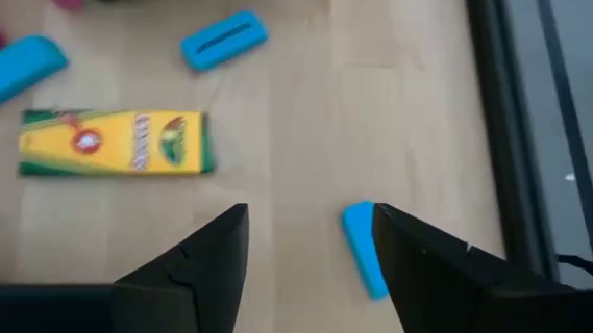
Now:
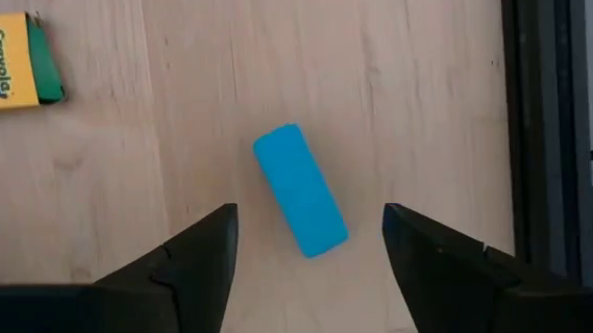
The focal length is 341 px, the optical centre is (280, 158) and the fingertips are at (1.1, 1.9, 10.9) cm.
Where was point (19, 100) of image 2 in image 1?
[185, 168]
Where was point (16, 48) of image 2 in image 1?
[192, 134]
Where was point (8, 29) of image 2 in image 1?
[190, 121]
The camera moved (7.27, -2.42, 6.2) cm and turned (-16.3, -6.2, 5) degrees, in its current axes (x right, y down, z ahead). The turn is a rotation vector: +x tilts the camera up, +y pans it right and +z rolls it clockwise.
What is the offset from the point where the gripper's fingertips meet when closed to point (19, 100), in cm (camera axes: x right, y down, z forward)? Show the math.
Same point in image 1: (185, 168)
Lens distortion: small
Corrected for the turn = (185, 168) rotated by (16.3, 6.2, -5) degrees = (219, 77)
Shift in x = 219 - 19 = 200 px
Pixels from centre = 219 - 280 = -61 px
Depth = (focal length * move right - pixels from centre * move ahead) / shift = (341 * 7.27 - (-61) * 6.2) / 200 = (2479.07 - (-378.2)) / 200 = 2857.27 / 200 = 14.3 cm
Right of the camera: about -11.1 cm
Down from the camera: about -2.5 cm
From the fingertips = (right, down, depth) - fingertips = (-11.1, -2.5, 14.3) - (1.1, 1.9, 10.9) = (-12.2, -4.4, 3.4) cm
Between the fingers? no
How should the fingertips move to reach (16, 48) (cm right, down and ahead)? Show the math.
Same point in image 1: (192, 134)
Lens distortion: small
Corrected for the turn = (192, 134) rotated by (16.3, 6.2, -5) degrees = (220, 40)
Shift in x = 220 - 16 = 204 px
Pixels from centre = 220 - 280 = -60 px
Depth = (focal length * move right - pixels from centre * move ahead) / shift = (341 * 7.27 - (-60) * 6.2) / 204 = (2479.07 - (-372)) / 204 = 2851.07 / 204 = 14.0 cm
Right of the camera: about -11.0 cm
Down from the camera: about -4.6 cm
From the fingertips = (right, down, depth) - fingertips = (-11.0, -4.6, 14.0) - (1.1, 1.9, 10.9) = (-12.1, -6.5, 3.1) cm
Between the fingers? no
